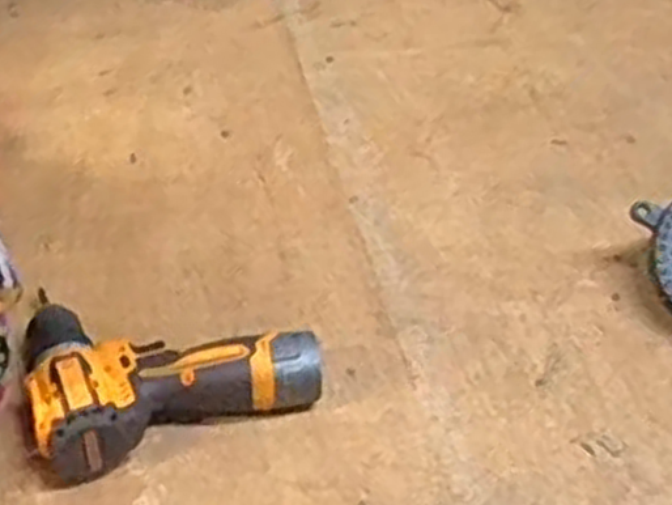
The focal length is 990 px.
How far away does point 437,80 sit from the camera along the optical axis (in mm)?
1038

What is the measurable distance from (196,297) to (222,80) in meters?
0.283

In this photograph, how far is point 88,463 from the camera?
26.63 inches

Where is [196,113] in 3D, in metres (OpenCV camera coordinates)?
(-0.137, -0.137, 0.976)

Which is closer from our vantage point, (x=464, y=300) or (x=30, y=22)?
(x=464, y=300)

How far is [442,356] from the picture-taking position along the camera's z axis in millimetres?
791

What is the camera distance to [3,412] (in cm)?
73.8

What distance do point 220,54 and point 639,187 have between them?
0.443m

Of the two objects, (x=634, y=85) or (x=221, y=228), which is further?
(x=634, y=85)

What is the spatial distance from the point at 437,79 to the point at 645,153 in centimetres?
22.2

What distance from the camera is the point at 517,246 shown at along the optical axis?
878 millimetres

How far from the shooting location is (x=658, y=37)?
1.099m

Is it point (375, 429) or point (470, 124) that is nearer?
point (375, 429)

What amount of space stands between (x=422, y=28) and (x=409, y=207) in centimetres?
28.7

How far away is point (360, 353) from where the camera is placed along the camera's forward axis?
2.581 feet

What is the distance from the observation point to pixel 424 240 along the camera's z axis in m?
0.873

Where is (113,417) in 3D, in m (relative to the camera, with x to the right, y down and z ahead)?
(-0.152, 0.113, 0.676)

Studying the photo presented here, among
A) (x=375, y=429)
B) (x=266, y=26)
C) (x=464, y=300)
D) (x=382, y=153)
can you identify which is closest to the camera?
(x=375, y=429)

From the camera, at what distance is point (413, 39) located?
108.6cm

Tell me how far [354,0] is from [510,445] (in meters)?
0.587

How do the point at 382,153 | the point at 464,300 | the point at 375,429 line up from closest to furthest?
the point at 375,429 → the point at 464,300 → the point at 382,153

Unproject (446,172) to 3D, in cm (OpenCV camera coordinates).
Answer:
(10.3, -7.6, 93.6)

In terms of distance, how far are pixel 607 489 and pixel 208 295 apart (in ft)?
1.130
